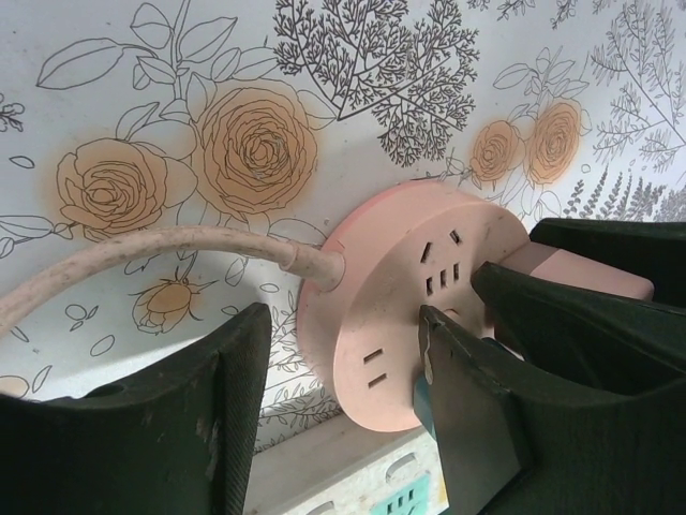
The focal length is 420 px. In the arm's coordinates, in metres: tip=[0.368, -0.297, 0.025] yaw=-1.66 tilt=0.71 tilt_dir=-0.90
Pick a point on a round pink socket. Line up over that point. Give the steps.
Round pink socket: at (397, 310)
Where the gripper would land: (342, 311)
Error right in the image ~ 0.014 m
Error up in the image ~ 0.002 m
Image right, in the arm's axes = (cos(yaw), sin(yaw)) = (cos(-1.66), sin(-1.66)) = (-0.089, -0.996)
Image up, in the arm's axes = (-sin(yaw), cos(yaw)) = (0.996, -0.089)
Move = error right * image right + error up * image up = 0.014 * (-0.089, -0.996) + 0.002 * (0.996, -0.089) = (0.001, -0.014) m
New position = tip + move = (0.368, -0.297) + (0.001, -0.014) = (0.369, -0.311) m
Length of the move = sqrt(0.001**2 + (-0.014)**2) = 0.014 m
Lined up already (within 0.02 m)? 0.014 < 0.02, so yes
